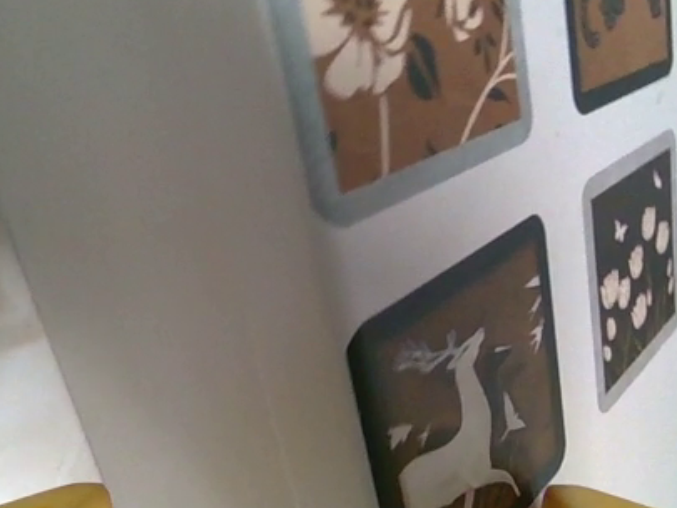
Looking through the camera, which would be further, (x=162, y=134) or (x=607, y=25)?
(x=607, y=25)

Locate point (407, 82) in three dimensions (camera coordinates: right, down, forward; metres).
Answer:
(0.007, -0.017, 0.066)

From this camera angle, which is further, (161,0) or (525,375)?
(525,375)

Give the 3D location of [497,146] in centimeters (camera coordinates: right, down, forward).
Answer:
(1.9, -1.3, 7.9)

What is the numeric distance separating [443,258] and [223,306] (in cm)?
2.5

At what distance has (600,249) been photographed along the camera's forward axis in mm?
102

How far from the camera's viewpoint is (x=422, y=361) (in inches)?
2.79

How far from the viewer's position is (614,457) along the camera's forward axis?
11.1 centimetres

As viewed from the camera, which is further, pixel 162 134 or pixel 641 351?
pixel 641 351

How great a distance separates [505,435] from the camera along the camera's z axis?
0.275 feet

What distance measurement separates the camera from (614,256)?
106 mm

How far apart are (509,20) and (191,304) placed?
0.165 ft

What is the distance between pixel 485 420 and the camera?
0.262ft

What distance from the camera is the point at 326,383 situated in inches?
2.53

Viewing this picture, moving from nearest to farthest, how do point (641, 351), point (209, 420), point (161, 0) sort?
1. point (161, 0)
2. point (209, 420)
3. point (641, 351)

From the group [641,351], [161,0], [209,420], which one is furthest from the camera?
[641,351]

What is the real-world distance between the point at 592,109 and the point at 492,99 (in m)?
0.027

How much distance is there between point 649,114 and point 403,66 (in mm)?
66

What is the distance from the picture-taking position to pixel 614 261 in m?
0.106

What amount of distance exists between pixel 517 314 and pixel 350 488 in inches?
1.26

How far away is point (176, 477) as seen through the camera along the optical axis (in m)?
0.100

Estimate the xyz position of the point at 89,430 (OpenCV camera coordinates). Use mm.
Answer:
(-48, 34, 124)

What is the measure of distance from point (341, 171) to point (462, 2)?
2.6cm
